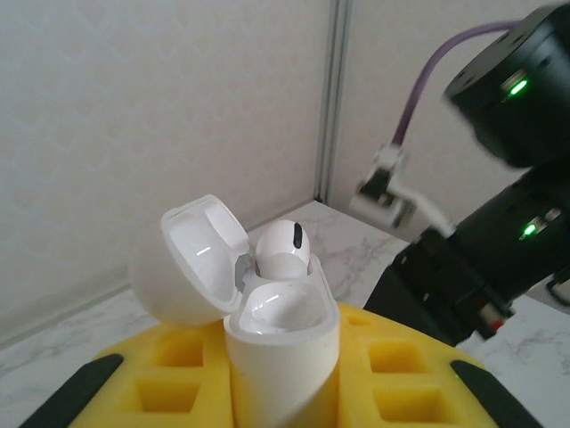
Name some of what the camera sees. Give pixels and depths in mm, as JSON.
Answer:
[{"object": "earbud", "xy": [283, 247], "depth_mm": 88}, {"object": "white charging case", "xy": [281, 343], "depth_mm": 59}]

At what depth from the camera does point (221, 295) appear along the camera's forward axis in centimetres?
7.0

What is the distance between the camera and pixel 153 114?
53.1 centimetres

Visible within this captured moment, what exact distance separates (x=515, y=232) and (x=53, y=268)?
1.877 feet

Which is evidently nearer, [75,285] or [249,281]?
[249,281]

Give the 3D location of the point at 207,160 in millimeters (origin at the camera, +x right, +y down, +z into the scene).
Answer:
(-138, -98, 647)

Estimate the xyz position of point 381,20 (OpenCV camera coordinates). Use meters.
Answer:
(0.202, -0.394, 0.706)

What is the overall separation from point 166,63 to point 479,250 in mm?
487

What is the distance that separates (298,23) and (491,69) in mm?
595

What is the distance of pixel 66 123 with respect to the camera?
448 mm

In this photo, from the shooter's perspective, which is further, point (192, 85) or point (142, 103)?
point (192, 85)

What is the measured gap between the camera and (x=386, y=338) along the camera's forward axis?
74 mm

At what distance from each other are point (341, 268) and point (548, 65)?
1.727 ft

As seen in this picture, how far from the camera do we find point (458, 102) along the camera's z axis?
0.619 feet

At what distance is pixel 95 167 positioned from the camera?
0.497m

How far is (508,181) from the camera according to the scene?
0.639 meters

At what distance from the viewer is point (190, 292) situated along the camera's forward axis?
2.62 inches

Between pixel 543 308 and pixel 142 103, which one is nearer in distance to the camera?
pixel 142 103
